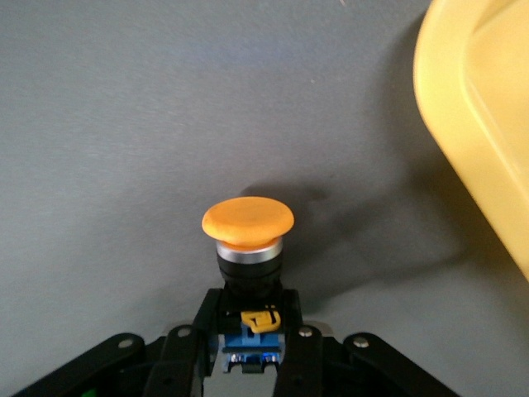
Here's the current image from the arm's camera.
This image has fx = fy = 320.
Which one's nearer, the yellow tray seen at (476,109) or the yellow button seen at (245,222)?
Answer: the yellow tray
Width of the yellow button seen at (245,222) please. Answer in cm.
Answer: 3.8 cm
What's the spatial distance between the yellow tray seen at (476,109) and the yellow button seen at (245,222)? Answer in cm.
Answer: 9.0 cm
